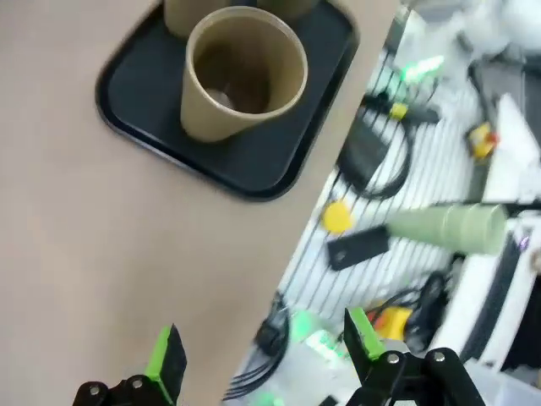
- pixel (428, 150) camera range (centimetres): 68.0
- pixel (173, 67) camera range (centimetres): 31.9
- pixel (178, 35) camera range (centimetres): 31.6
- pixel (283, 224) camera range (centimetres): 38.2
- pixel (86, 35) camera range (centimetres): 27.6
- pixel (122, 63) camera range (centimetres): 29.4
